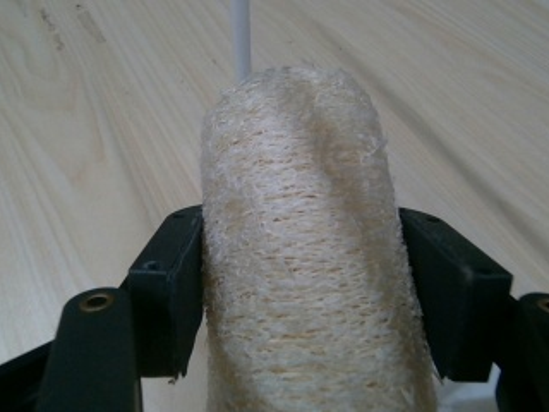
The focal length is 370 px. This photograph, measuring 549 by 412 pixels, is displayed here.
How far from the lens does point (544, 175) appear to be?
210 millimetres

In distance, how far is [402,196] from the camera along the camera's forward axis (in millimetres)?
199

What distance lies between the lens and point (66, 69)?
0.770 feet

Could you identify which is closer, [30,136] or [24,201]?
[24,201]

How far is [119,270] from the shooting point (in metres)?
0.170

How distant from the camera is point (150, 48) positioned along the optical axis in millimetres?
246

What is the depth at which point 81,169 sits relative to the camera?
0.197 metres

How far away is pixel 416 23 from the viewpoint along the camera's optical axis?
10.77 inches

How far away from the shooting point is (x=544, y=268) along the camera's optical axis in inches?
7.19

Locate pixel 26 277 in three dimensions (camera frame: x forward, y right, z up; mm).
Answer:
(167, -114, -33)

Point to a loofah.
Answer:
(299, 258)

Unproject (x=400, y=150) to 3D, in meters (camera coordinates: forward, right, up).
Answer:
(0.215, 0.072, 0.032)

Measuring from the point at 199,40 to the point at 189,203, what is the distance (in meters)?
0.129

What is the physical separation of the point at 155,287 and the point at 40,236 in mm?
146

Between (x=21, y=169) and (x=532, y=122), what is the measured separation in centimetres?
29.7

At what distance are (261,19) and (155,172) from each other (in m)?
0.147

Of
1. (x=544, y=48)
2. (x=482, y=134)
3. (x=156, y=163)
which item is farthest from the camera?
(x=544, y=48)

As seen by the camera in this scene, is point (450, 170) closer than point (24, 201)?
No
